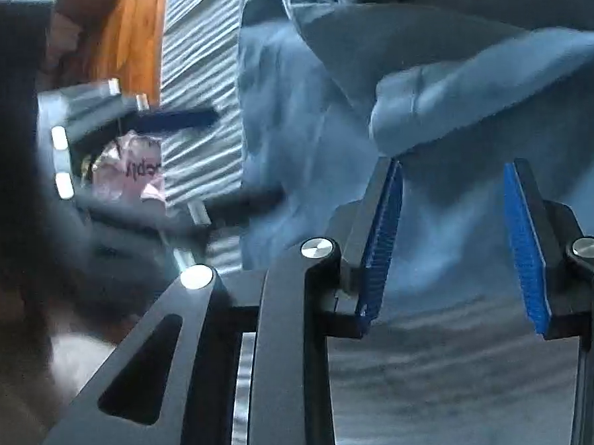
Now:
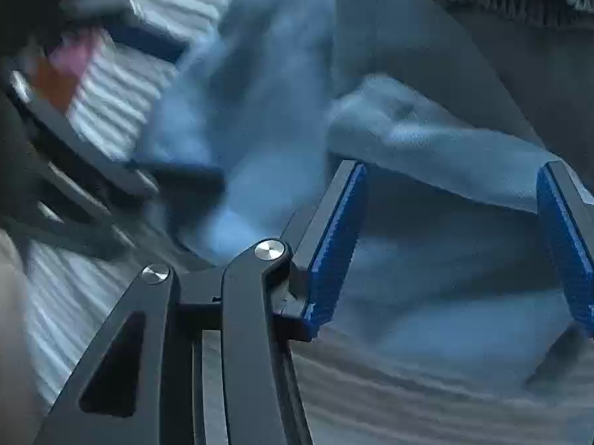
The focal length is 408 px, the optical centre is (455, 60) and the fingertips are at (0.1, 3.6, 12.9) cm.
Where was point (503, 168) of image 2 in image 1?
[516, 61]
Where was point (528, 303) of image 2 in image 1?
out of view
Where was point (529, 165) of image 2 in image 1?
[532, 47]
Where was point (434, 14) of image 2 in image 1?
[391, 9]
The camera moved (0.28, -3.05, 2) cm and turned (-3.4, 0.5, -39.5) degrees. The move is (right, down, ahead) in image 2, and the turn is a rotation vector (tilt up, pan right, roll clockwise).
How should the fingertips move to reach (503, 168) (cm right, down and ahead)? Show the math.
In image 1: (516, 61)
Lens distortion: small
Without the rotation = (516, 61) rotated by (3.4, -0.5, 39.5) degrees = (506, 76)
Shift in y = 76 - 168 = -92 px
Pixels from centre = 76 - 60 = 16 px
Depth = (focal length * move down - pixels from centre * move ahead) / shift = (408 * (-3.05) - 16 * 2) / (-92) = (-1244.4 - 32) / (-92) = -1276.4 / (-92) = 13.9 cm
Right of the camera ~ 1.7 cm
Down from the camera ~ 3.8 cm
From the fingertips = (right, down, depth) - fingertips = (1.7, 3.8, 13.9) - (0.1, 3.6, 12.9) = (1.6, 0.2, 1.0) cm
Would closing now pinch that exact spot? maybe
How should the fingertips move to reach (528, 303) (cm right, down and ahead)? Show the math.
In image 1: out of view, so can't triangulate
Depth by eye ~ 14.8 cm
Right of the camera ~ 3.1 cm
Down from the camera ~ 10.2 cm
From the fingertips = (right, down, depth) - fingertips = (3.1, 10.2, 14.8) - (0.1, 3.6, 12.9) = (3.0, 6.6, 1.9) cm
Would closing now pinch that exact spot? no
